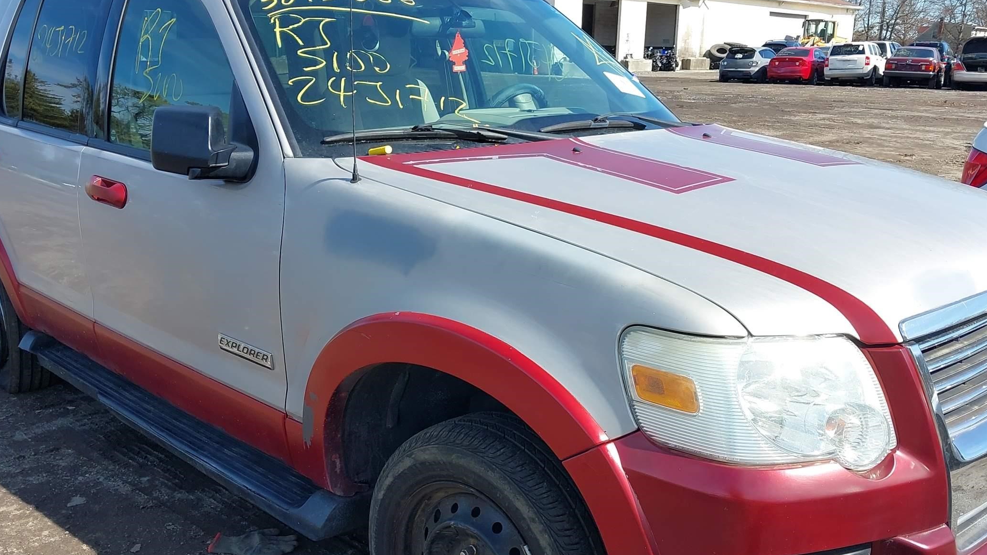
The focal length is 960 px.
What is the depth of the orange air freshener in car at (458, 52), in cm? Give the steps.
Opposite edges: (460, 33), (453, 72)
True span ≈ 14.2 cm
Span in pixels = √((460 - 453)² + (72 - 33)²) = 40 px
Distance = focal length × true span / span in pixels = 960 × 14.2 / 40 = 340.8 cm
